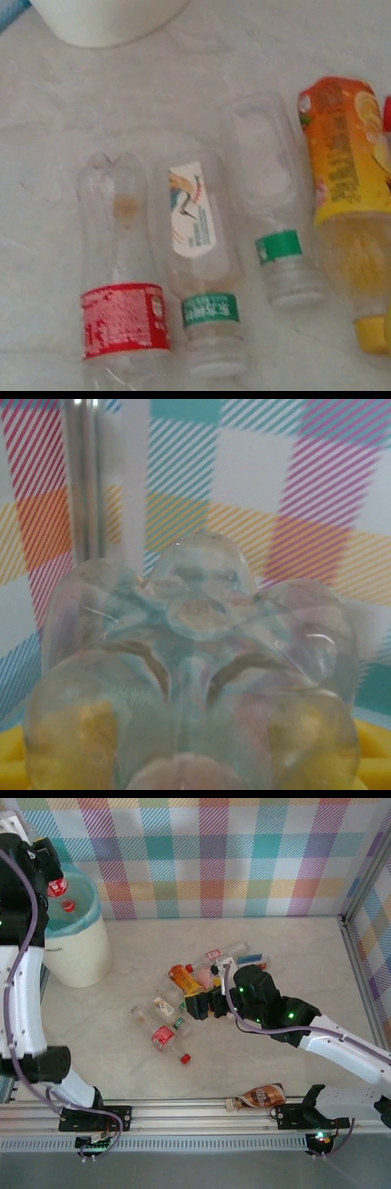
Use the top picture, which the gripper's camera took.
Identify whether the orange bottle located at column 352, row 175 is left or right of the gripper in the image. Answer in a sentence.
Relative to the end effector, the orange bottle located at column 352, row 175 falls on the right.

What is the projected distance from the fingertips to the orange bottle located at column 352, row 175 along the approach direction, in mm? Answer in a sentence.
Projected onto the approach axis, the distance from the fingertips to the orange bottle located at column 352, row 175 comes to 212 mm.

